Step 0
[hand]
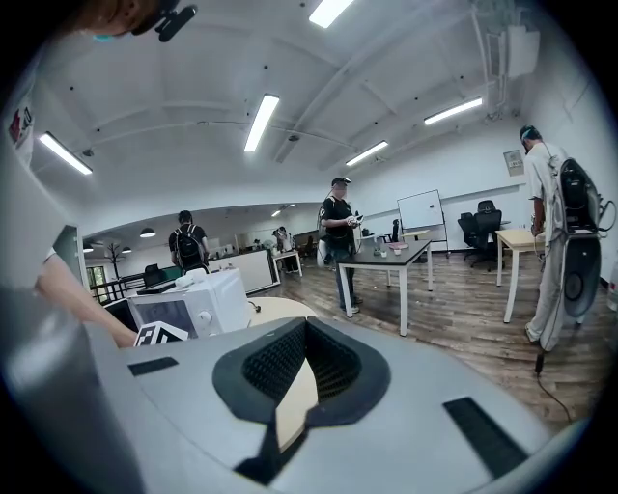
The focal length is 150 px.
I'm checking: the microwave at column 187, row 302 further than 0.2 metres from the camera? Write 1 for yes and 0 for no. 1
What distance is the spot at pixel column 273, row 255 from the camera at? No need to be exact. 4.5 metres
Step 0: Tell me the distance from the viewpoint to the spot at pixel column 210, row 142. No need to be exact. 2.7 metres
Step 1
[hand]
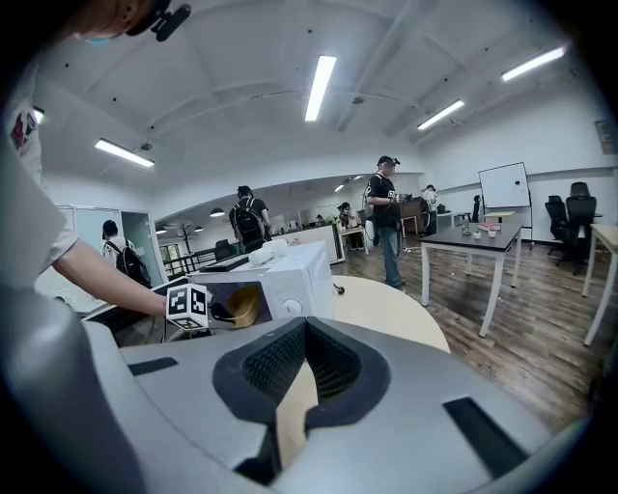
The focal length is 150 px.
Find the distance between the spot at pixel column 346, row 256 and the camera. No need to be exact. 4.3 metres
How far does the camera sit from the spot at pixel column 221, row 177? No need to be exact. 3.1 metres
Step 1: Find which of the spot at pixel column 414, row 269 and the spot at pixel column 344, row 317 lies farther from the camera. The spot at pixel column 414, row 269
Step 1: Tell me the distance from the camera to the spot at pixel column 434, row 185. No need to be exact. 3.7 metres
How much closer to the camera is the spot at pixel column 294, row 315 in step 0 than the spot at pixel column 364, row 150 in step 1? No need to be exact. 2.8 metres
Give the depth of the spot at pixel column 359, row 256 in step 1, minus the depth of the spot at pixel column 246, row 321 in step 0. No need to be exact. 3.4 metres
